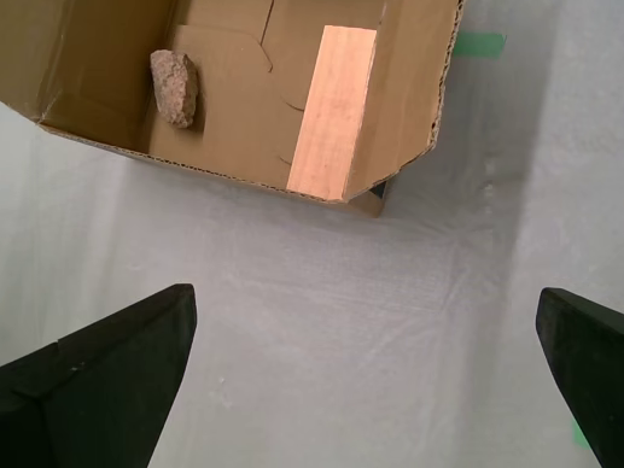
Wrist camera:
Question: what depth is pixel (139, 354) at
I need it in m. Answer in JSON.
Answer: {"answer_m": 0.082}

Question: Which one's nearer, pixel (106, 382) or pixel (531, 339)? Answer in JSON.
Answer: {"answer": "pixel (106, 382)"}

Question: Tell me the distance between pixel (60, 440) and pixel (108, 381). I need it in m. Answer in JSON.
Answer: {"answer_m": 0.011}

Question: Find the distance between pixel (106, 382) and pixel (153, 331). I need it in m. Answer in JSON.
Answer: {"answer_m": 0.015}

